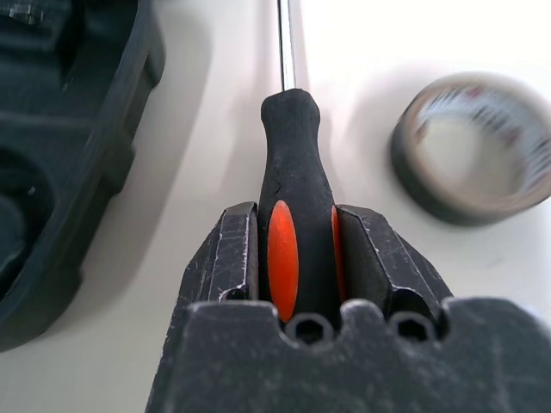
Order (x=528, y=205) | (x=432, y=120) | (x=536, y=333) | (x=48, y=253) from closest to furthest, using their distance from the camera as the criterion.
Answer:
(x=536, y=333)
(x=48, y=253)
(x=528, y=205)
(x=432, y=120)

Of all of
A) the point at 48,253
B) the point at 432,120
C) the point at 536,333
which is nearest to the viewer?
the point at 536,333

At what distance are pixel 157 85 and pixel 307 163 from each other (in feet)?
0.239

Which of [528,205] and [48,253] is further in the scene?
[528,205]

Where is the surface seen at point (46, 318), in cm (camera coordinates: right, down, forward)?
(-6.1, 3.1, 9.1)

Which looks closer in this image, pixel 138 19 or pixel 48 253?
pixel 48 253

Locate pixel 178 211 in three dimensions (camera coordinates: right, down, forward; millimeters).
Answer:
(-31, 2, 115)

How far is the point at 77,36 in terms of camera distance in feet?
0.426

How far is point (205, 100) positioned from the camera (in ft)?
0.431

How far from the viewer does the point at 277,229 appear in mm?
87

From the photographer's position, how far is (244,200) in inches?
4.64

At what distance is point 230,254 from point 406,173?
7.4 centimetres

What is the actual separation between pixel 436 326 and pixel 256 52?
0.402ft

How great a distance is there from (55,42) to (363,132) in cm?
11.9

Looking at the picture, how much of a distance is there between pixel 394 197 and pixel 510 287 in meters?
0.045

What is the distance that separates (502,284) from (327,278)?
0.215 feet

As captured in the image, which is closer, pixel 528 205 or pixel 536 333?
pixel 536 333

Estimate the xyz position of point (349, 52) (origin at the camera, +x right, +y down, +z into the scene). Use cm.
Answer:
(3.2, -6.2, 14.0)

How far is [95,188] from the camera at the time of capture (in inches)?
3.74

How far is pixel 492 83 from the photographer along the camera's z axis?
0.118m

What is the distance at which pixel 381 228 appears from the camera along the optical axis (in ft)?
0.255

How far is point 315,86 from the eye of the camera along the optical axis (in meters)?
0.134

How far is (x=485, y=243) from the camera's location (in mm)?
112
